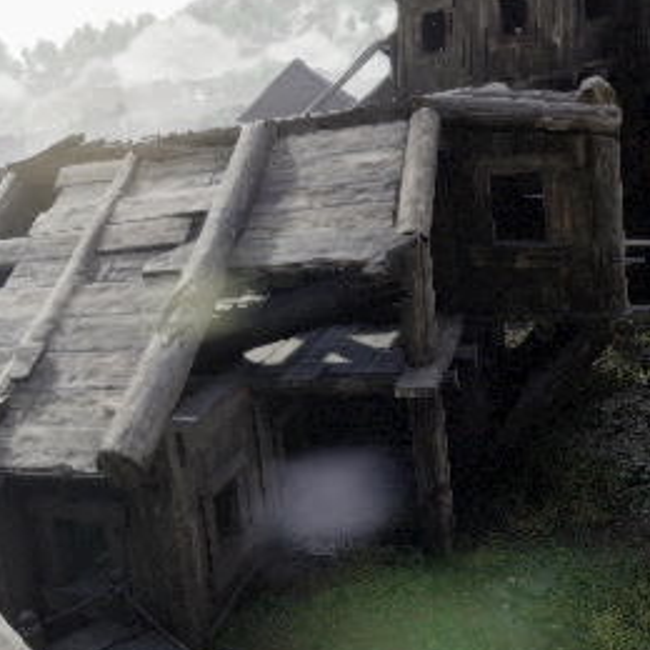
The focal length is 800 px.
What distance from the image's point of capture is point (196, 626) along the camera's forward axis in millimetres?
9061

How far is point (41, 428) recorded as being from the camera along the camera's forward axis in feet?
28.4

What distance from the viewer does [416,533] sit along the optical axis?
11.4 metres

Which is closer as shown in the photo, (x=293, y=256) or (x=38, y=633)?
(x=38, y=633)

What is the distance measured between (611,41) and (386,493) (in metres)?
13.4

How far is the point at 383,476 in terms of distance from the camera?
1305 centimetres

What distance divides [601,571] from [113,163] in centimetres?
923

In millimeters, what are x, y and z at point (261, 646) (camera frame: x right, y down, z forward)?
(-793, 3890, 9341)

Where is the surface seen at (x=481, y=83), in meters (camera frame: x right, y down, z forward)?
(3.70, -5.81, 20.55)

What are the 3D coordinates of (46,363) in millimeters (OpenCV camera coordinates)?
(-3461, 492, 9567)

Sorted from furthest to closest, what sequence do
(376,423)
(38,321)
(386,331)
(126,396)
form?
(376,423), (386,331), (38,321), (126,396)

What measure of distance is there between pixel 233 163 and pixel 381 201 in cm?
229

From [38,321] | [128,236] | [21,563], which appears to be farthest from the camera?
[128,236]

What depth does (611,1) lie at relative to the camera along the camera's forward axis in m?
20.1

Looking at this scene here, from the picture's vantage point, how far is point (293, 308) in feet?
33.2

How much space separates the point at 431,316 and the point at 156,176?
16.2ft

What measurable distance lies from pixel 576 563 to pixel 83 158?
31.3 ft

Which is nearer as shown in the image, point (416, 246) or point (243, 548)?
point (416, 246)

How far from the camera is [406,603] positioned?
9825mm

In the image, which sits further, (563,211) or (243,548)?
(563,211)

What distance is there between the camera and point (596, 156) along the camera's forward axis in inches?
433

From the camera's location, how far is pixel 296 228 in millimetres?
10308

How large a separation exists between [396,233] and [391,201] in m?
0.66
